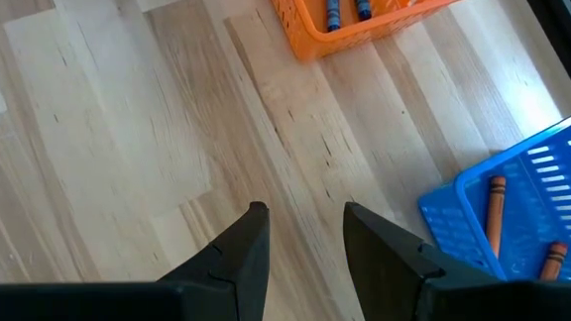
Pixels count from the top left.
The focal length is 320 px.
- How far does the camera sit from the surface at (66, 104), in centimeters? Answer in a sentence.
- The surface at (66, 104) lies at roughly 18.0 centimeters from the camera.
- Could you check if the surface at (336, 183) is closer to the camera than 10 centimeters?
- no
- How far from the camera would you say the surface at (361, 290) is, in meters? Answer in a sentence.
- Along the camera's viewing axis, the surface at (361, 290) is 0.089 meters out.
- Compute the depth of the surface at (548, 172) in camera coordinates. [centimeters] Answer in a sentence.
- From the lens, the surface at (548, 172) is about 21.7 centimeters away.
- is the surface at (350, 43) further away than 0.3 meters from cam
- no
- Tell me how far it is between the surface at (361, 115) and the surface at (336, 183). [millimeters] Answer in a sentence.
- The surface at (361, 115) and the surface at (336, 183) sit about 49 millimeters from each other.
